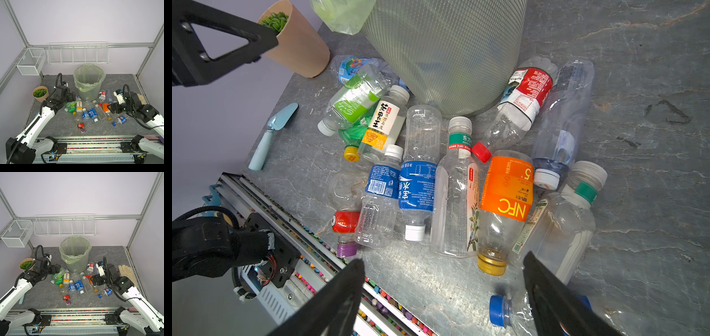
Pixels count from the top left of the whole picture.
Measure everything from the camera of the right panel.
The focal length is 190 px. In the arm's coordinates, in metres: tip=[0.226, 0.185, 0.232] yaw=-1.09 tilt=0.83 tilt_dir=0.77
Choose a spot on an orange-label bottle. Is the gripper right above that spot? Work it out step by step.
Orange-label bottle: pixel (506, 186)
Spot straight below the gripper: (482, 243)
Offset right in the picture ≈ 0.040 m
Offset up in the picture ≈ 0.067 m
Picture right, in the arm's axes = (cos(yaw), sin(yaw)) = (cos(-1.09), sin(-1.09)) = (0.462, -0.887)
Picture up, in the arm's axes = (-sin(yaw), cos(yaw)) = (0.887, 0.462)
Move = offset right · picture right + offset up · picture up = 0.040 · (0.462, -0.887) + 0.067 · (0.887, 0.462) = (0.078, -0.005) m
Target = tip + move = (0.226, 0.185) + (0.078, -0.005) = (0.304, 0.180) m
Distance to move = √(0.078² + (-0.005)²) = 0.078 m
Lined up (within 0.02 m)? 0.078 ≥ 0.02, so no
